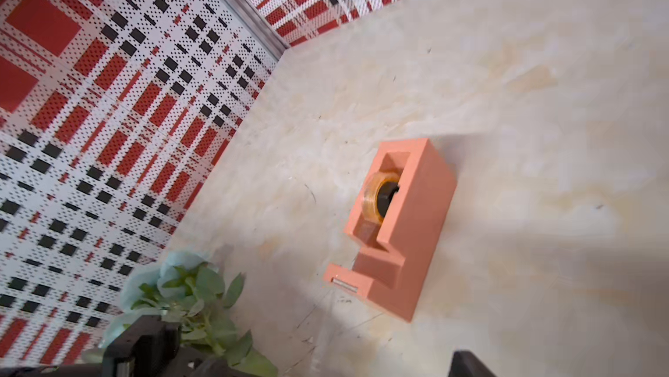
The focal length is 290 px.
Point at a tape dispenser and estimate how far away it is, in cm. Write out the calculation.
Pixel: (403, 226)
Endpoints: (365, 301), (433, 144)
Size in pixels = √((433 - 365)² + (301 - 144)²) = 171 px
True size ≈ 11.5 cm
Distance from the camera = focal length × true size / size in pixels = 290 × 11.5 / 171 = 19.5 cm
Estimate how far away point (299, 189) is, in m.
0.40
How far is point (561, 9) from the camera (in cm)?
26.2
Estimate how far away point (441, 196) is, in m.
0.23
